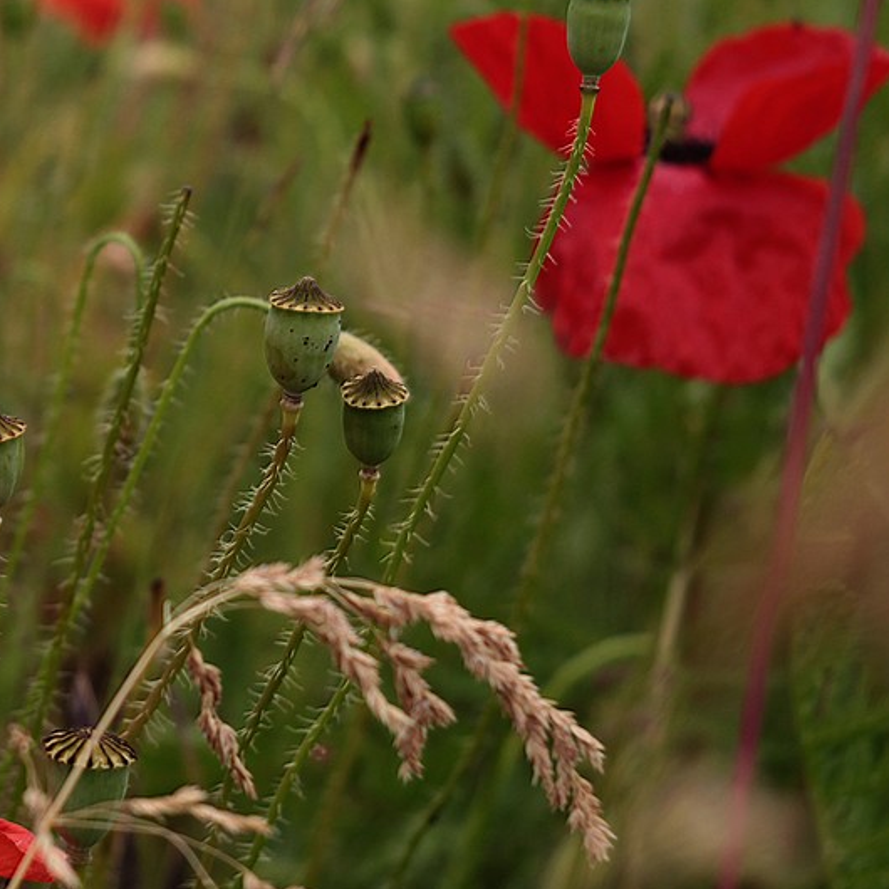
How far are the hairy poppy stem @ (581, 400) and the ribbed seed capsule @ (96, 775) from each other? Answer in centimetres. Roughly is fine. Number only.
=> 11
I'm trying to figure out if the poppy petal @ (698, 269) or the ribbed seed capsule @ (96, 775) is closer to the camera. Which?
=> ribbed seed capsule
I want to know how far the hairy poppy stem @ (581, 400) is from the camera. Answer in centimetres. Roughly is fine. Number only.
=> 44
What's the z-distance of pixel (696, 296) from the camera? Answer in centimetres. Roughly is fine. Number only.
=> 50
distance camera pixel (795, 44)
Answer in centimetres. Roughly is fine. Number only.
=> 55
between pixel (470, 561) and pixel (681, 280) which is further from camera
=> pixel (470, 561)
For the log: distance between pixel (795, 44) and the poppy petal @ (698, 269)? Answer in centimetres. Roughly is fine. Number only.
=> 7
